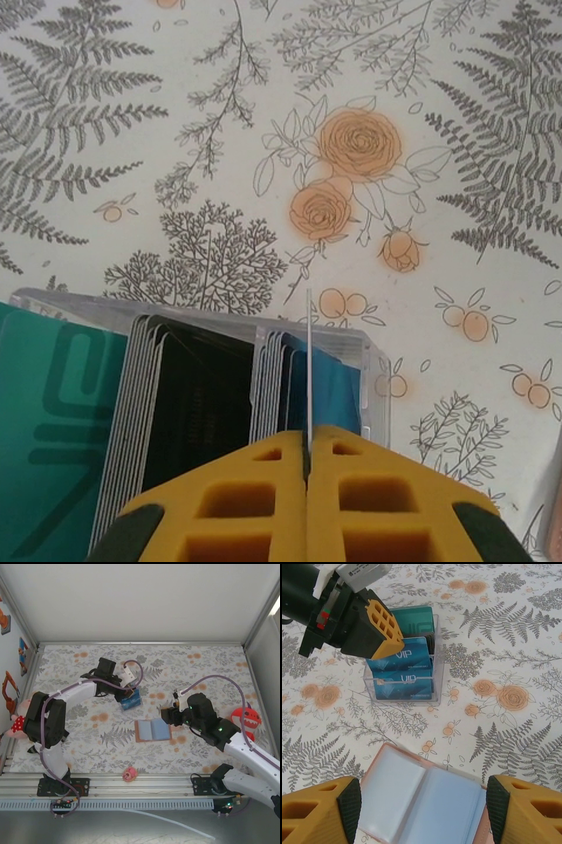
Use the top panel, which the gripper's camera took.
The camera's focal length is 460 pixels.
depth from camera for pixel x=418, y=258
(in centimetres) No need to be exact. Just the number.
20
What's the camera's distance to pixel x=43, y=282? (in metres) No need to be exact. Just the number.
0.19
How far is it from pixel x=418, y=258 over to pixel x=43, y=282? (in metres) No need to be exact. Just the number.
0.16
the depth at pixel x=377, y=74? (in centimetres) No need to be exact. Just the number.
23
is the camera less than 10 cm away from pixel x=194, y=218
No
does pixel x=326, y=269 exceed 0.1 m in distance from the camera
Yes
